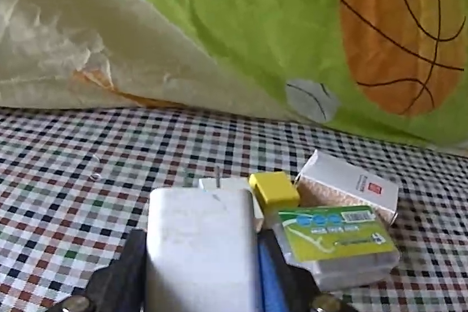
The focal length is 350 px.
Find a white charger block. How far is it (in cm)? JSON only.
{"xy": [203, 282], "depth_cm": 10.0}
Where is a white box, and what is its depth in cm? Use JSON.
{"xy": [325, 182], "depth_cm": 23.7}
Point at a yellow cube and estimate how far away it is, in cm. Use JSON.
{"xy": [275, 193], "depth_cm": 21.7}
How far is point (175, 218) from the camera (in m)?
0.11
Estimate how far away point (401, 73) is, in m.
0.27
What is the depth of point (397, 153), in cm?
33.5
